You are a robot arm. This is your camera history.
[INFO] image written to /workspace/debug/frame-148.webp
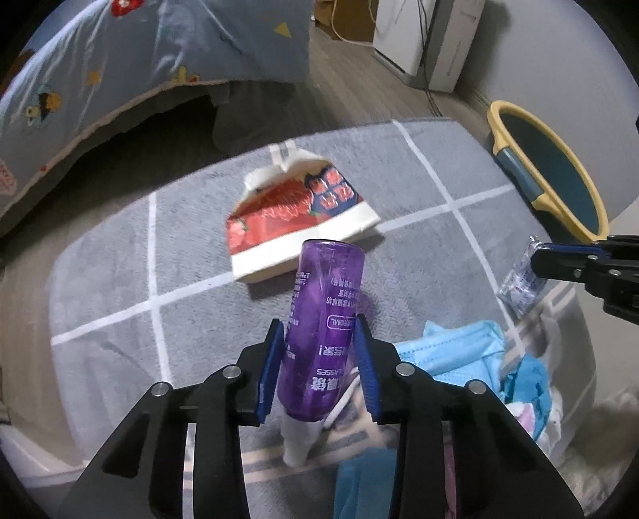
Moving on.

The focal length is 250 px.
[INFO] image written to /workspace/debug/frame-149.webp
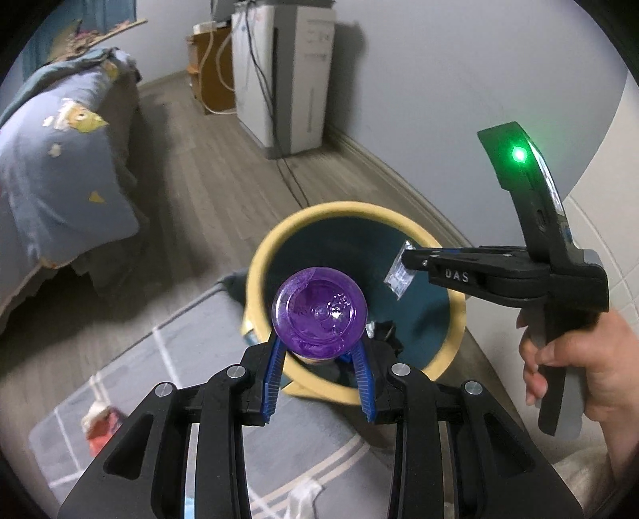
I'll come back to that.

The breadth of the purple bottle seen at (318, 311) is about 4cm.
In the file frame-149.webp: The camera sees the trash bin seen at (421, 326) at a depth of 35cm.
